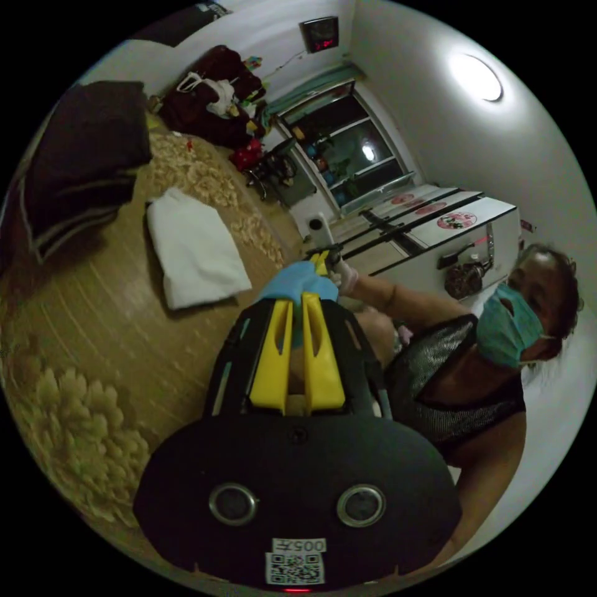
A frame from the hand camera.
Report the depth value at the spot at pixel column 244, row 154.
181.6 centimeters
Report the depth value at the spot at pixel column 225, row 328.
43.4 centimeters
Report the depth value at the spot at pixel column 272, row 451.
4.2 centimeters
Report the depth value at the spot at pixel column 280, row 456.
4.1 centimeters
Report the depth value at the spot at pixel column 339, row 395.
6.4 centimeters
Report the depth value at the spot at pixel column 308, row 448.
4.3 centimeters
Give me the depth of the spot at pixel column 280, row 255.
90.9 centimeters
